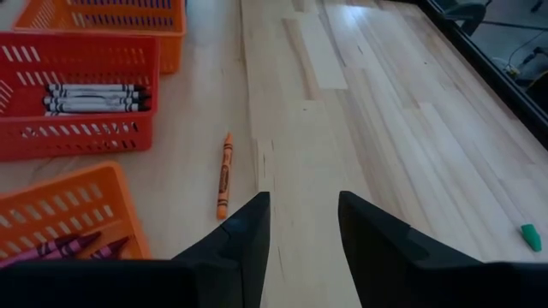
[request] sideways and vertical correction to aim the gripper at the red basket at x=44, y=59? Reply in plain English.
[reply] 228 mm left and 49 mm up, then it's aligned.
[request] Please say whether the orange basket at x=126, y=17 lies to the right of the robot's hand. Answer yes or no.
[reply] No
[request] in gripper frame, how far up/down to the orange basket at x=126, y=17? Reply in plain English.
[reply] The up/down move of the end effector in its own frame that lines it up with the orange basket at x=126, y=17 is 96 mm up.
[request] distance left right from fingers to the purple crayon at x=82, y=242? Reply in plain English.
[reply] 148 mm left, approximately.
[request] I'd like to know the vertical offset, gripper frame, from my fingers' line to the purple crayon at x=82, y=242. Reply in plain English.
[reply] 71 mm down in the wrist view.
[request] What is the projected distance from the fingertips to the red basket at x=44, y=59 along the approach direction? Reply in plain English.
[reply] Estimated 178 mm.
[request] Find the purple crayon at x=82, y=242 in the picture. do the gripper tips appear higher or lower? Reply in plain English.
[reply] In the picture, the gripper tips appear higher than the purple crayon at x=82, y=242.
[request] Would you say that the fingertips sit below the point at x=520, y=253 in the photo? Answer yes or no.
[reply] No.
